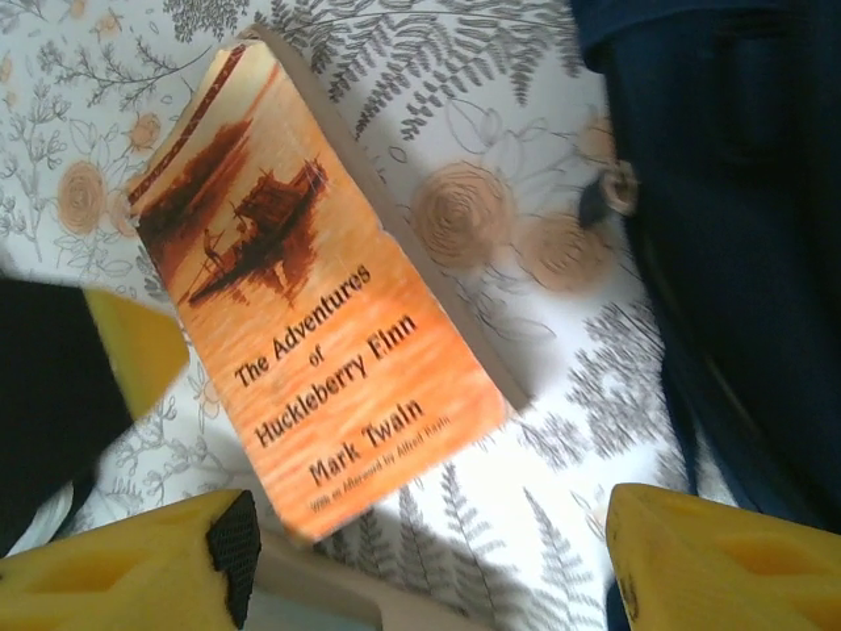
What is the remaining forward travel for the fingers to reach the metal zip slider? Measure in cm. Leave out the unit.
Answer:
6.9
What is the remaining forward travel for the fingers to reach the thick book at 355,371? Measure in cm. Leave out the unit.
Answer:
8.6
What is the remaining forward travel for the fingers to reach the bag at 726,86? Measure in cm. Leave out the unit.
Answer:
6.1
how much sideways and how much vertical for the gripper to target the bag at 726,86
Measure in cm. Leave out the unit. Use signs: + is right and up.
Answer:
7.0, 7.0
How do I reposition the tool tip sideways and up or down so it's aimed at the metal zip slider? Measure in cm. Leave out the unit. Positive means right and up.
Answer:
5.0, 4.3
